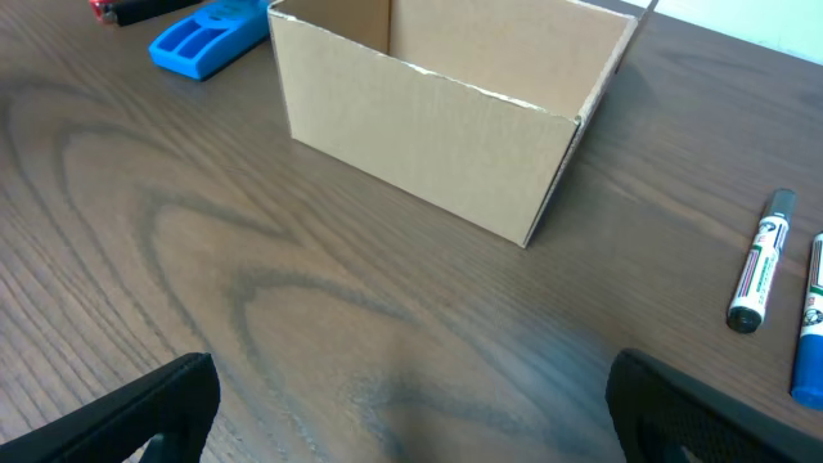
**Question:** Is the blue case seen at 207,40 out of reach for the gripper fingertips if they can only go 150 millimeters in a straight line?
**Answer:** yes

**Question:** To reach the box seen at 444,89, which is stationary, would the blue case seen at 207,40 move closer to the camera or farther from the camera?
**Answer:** closer

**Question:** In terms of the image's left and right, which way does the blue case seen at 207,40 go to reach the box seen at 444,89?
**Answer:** right

